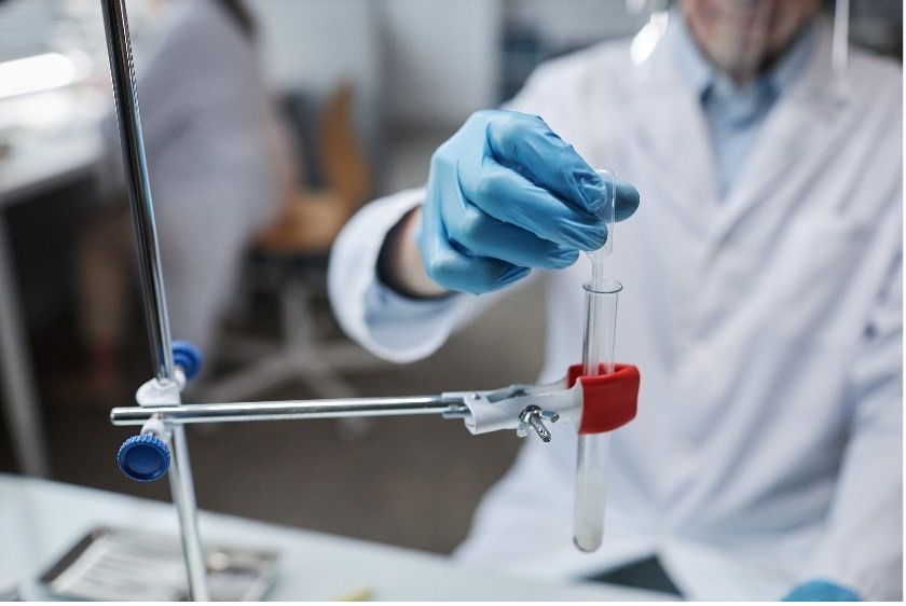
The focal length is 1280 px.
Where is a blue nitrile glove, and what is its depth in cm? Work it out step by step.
Location: (510, 203)
Endpoints: (415, 235), (631, 186)
Size in pixels = sqrt((631 - 415)**2 + (235 - 186)**2) = 221 px
True size ~ 10.4 cm
Distance = focal length * true size / size in pixels = 1280 * 10.4 / 221 = 60.2 cm
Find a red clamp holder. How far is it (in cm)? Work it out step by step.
Location: (606, 397)
Endpoints: (579, 432), (635, 367)
Size in pixels = sqrt((635 - 579)**2 + (432 - 367)**2) = 86 px
True size ~ 3.9 cm
Distance = focal length * true size / size in pixels = 1280 * 3.9 / 86 = 58.0 cm
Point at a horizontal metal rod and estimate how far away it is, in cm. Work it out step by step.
Location: (291, 409)
Endpoints: (110, 415), (463, 405)
Size in pixels = sqrt((463 - 110)**2 + (415 - 405)**2) = 353 px
True size ~ 15.7 cm
Distance = focal length * true size / size in pixels = 1280 * 15.7 / 353 = 56.9 cm
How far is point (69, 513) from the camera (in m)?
0.846
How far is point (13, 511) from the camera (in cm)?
84.7
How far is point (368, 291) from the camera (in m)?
0.823
